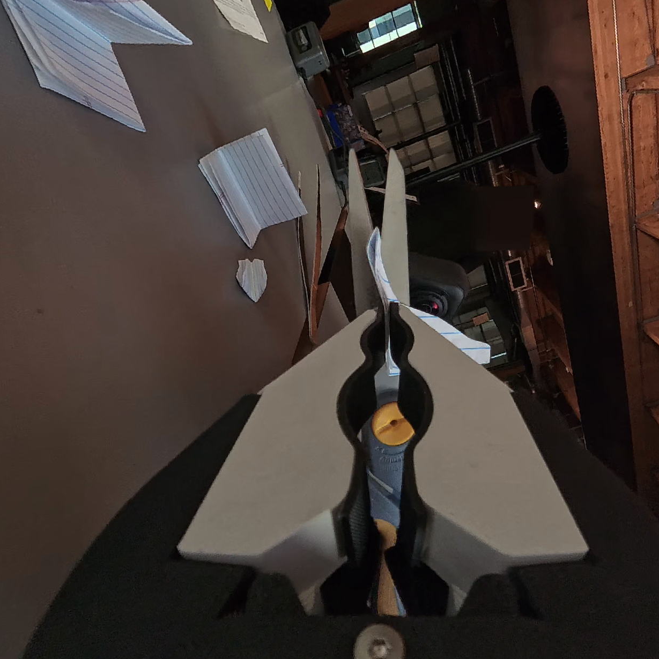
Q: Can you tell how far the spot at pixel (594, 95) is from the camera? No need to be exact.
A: It's roughly 3.62 m from the lens.
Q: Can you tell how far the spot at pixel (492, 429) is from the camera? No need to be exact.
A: It's roughly 0.08 m from the lens.
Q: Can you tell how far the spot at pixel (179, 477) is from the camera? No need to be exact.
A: It's roughly 0.08 m from the lens.
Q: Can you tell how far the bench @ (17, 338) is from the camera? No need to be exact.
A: It's roughly 0.15 m from the lens.
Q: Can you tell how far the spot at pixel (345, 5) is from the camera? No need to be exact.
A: It's roughly 3.59 m from the lens.
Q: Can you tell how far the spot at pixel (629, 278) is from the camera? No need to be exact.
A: It's roughly 4.27 m from the lens.
